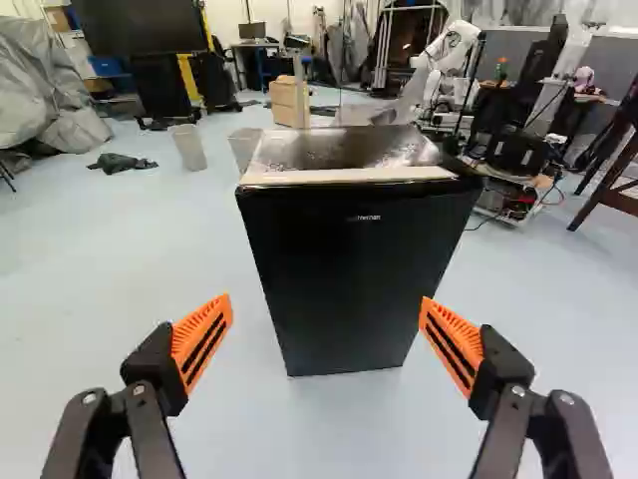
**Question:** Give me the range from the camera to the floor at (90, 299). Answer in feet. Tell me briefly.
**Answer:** I'd say 4.0 ft.

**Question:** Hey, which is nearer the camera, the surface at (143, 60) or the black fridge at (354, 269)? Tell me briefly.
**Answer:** the black fridge at (354, 269)

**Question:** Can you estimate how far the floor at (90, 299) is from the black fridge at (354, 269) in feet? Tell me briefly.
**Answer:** Somewhere around 4.9 ft.

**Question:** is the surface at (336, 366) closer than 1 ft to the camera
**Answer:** No.

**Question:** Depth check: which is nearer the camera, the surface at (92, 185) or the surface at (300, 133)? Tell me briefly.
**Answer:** It's the surface at (300, 133).

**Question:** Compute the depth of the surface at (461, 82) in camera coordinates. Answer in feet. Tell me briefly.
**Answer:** Depth: 7.3 ft.

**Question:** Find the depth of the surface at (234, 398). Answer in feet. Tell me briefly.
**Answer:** It's roughly 2.9 ft from the lens.

